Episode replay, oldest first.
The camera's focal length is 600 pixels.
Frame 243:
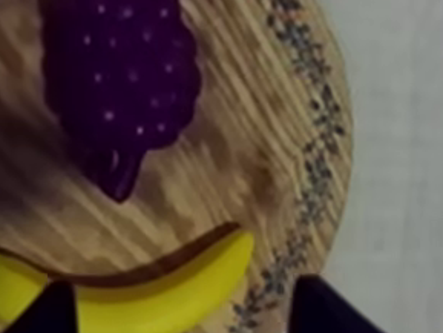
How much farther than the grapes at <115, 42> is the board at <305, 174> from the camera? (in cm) 8.8
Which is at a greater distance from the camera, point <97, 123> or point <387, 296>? point <387, 296>
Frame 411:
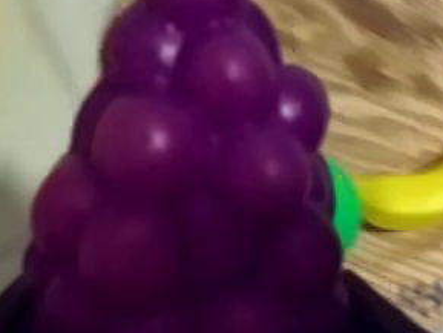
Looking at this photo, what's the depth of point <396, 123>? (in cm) 38.5
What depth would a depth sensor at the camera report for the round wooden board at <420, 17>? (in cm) 39.9
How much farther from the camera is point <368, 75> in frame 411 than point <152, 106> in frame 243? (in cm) 12.6
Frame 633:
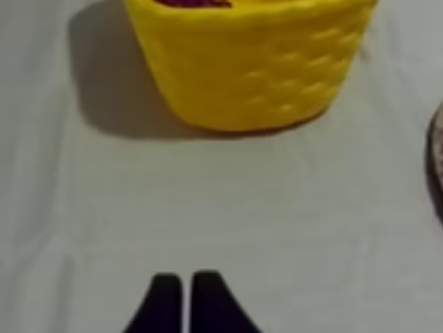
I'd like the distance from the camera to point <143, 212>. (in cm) 38.3
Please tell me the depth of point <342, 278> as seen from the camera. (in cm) 34.5
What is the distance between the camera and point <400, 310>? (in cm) 32.8
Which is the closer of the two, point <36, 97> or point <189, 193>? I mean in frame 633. point <189, 193>
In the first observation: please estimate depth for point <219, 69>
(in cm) 32.0
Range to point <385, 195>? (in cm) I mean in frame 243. 37.5
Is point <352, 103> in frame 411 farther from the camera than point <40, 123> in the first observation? Yes.
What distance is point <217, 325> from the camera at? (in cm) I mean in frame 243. 33.4
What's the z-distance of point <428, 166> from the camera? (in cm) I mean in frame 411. 38.3
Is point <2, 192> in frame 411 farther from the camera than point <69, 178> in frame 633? No.
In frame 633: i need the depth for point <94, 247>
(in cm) 36.0
